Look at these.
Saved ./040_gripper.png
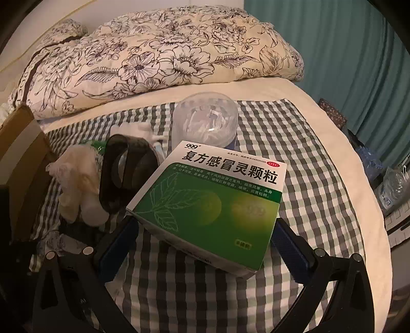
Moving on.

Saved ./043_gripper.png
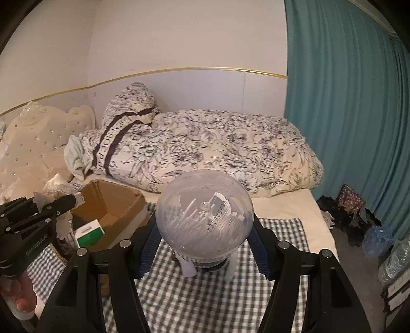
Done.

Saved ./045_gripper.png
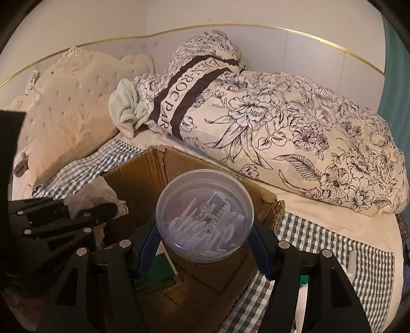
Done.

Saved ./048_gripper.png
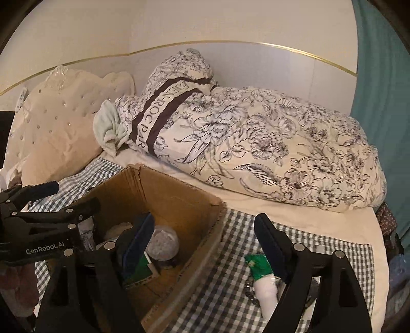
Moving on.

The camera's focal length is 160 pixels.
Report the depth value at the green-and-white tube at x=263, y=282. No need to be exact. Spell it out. two hundred twenty-nine millimetres
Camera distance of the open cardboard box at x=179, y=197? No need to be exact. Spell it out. two hundred ninety-seven millimetres
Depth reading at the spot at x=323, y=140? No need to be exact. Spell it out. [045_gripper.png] three hundred twenty-seven millimetres
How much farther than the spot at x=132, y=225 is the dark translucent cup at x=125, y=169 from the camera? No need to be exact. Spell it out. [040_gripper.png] thirty millimetres
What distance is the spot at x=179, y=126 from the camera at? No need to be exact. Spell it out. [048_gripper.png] four hundred sixty-eight millimetres
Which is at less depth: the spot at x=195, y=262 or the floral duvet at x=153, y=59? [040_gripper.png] the spot at x=195, y=262
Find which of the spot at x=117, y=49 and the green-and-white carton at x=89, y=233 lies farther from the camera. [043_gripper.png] the spot at x=117, y=49
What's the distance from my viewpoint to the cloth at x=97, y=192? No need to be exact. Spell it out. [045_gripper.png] one hundred twenty-six millimetres
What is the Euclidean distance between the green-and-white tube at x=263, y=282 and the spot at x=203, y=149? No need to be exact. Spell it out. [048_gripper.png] three hundred sixty-eight millimetres
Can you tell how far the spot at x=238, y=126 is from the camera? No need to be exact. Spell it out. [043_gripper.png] seven hundred seventy-six millimetres
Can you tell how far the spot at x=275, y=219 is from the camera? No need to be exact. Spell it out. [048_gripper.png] three hundred ninety-four millimetres
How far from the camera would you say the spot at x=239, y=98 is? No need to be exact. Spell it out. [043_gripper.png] one thousand one hundred five millimetres
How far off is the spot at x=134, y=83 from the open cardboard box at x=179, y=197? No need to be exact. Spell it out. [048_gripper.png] one thousand six hundred sixty-nine millimetres
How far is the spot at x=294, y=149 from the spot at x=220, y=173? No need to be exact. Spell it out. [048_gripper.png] two hundred forty-two millimetres
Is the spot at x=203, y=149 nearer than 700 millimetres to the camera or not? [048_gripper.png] yes
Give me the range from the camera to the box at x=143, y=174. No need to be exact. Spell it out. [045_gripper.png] two hundred sixty-three millimetres
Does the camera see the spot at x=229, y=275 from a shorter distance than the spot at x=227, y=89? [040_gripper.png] yes
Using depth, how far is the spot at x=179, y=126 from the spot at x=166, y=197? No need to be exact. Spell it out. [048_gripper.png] two hundred forty-two millimetres
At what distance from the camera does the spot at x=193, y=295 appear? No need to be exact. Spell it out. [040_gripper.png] one hundred fourteen millimetres
